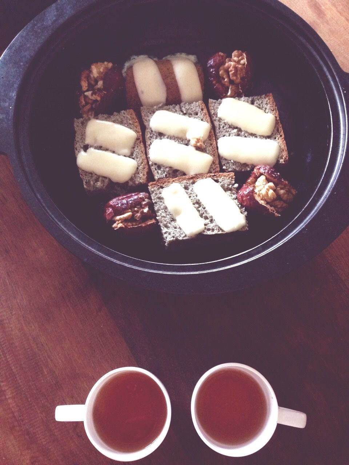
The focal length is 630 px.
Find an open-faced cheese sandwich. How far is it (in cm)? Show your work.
Pixel: (197, 206)
Opposite edges: (154, 207), (242, 208)
Size in the image = √((242 − 154)² + (208 − 207)²) = 88 px
Real size ≈ 8.2 cm
Depth = focal length × real size / size in the image = 630 × 8.2 / 88 = 58.7 cm
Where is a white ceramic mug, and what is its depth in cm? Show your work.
Pixel: (90, 426)
Opposite edges: (56, 408), (167, 428)
Size in the image = √((167 − 56)² + (428 − 408)²) = 113 px
Real size ≈ 9.6 cm
Depth = focal length × real size / size in the image = 630 × 9.6 / 113 = 53.5 cm
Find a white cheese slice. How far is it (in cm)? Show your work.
Pixel: (179, 157)
Opposite edges: (149, 148), (210, 165)
Size in the image = √((210 − 149)² + (165 − 148)²) = 63 px
Real size ≈ 5.9 cm
Depth = focal length × real size / size in the image = 630 × 5.9 / 63 = 59.0 cm
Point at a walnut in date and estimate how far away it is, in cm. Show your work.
Pixel: (266, 191)
Opposite edges: (242, 187), (293, 197)
Size in the image = √((293 − 242)² + (197 − 187)²) = 52 px
Real size ≈ 4.8 cm
Depth = focal length × real size / size in the image = 630 × 4.8 / 52 = 58.2 cm
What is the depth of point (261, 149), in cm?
59.5
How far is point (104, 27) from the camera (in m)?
0.582
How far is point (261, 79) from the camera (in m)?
0.622
